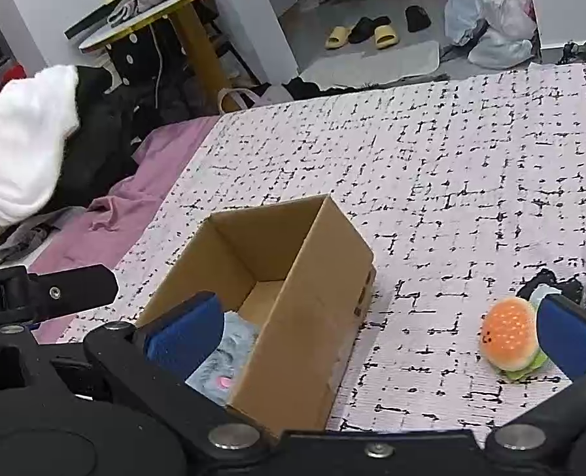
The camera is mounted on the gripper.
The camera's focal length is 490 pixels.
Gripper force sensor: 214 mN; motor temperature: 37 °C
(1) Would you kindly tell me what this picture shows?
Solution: A dark gripper with blue pads is over a pale, black-marked sheet holding an open cardboard box and a few soft-looking items, with clothes and footwear in the background.
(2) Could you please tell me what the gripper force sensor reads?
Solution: 214 mN
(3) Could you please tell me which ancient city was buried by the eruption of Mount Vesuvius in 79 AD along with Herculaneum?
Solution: Pompeii was buried along with Herculaneum in that eruption.
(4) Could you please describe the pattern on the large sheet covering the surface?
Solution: It has rows of small, broken black marks on a pale background.
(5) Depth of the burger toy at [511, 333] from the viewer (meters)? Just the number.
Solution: 0.318
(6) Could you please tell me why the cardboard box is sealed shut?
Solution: The cardboard box isn't sealed; it is open, and a fluffy greyish-blue item can be seen inside.
